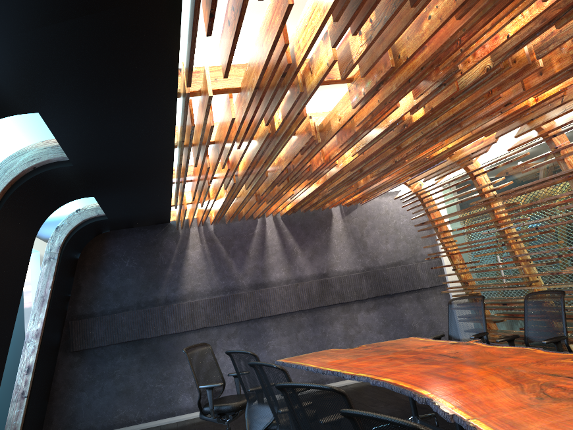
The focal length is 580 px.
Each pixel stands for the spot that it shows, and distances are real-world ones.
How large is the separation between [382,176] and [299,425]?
5015 millimetres

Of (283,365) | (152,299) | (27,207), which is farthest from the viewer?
(152,299)

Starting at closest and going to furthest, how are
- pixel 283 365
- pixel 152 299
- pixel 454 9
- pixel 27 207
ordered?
pixel 454 9
pixel 27 207
pixel 283 365
pixel 152 299

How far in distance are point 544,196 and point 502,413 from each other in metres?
5.27

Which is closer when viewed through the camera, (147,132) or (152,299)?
(147,132)

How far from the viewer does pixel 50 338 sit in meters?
8.40

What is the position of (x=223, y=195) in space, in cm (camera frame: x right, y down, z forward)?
(-81, -26, 754)

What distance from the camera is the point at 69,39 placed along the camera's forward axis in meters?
2.71

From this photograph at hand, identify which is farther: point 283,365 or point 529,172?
point 529,172

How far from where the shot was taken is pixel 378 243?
10633mm

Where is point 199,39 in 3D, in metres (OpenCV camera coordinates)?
(-0.64, -1.29, 4.11)

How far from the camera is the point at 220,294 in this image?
9.96 metres

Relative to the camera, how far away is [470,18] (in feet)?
9.59

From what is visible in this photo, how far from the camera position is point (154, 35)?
282 centimetres

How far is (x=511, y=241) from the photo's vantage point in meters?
7.50

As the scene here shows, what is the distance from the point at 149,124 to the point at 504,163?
4199 millimetres

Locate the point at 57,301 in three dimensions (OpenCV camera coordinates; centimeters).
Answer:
(-323, 121, 844)

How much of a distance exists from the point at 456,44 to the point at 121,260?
7.59 meters

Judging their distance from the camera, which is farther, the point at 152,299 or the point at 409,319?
the point at 409,319

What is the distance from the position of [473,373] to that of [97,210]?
5.43 m

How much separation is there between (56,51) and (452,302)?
6347 mm

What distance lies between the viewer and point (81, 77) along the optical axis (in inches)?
126

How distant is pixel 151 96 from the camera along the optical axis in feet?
12.0
